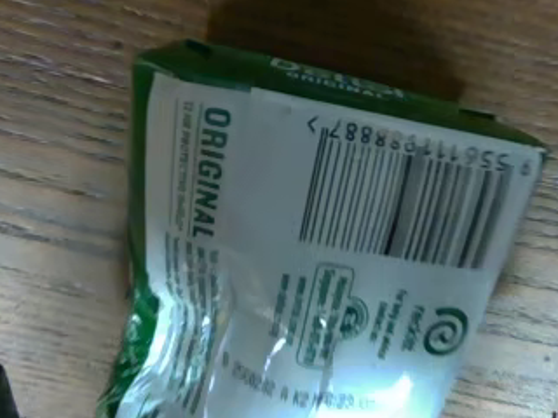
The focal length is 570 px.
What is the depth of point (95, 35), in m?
0.096
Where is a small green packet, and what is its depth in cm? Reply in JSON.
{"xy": [332, 190], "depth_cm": 7.0}
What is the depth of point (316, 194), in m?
0.070
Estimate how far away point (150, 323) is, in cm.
8.8
